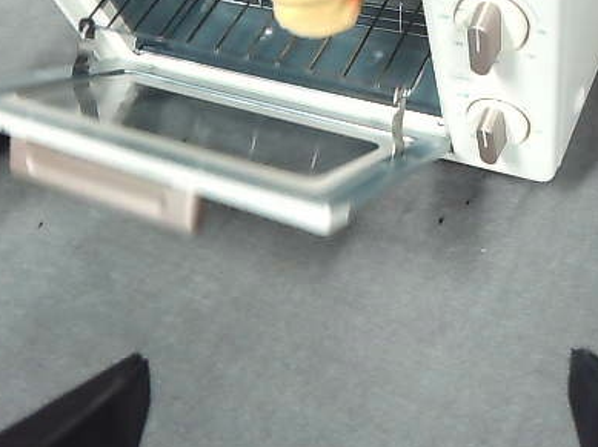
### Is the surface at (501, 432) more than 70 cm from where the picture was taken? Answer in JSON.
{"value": false}

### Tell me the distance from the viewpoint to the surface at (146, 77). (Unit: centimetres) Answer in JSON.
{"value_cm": 57.2}

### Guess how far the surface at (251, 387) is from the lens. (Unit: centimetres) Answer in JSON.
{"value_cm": 43.0}

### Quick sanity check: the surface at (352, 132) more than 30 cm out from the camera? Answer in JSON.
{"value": true}

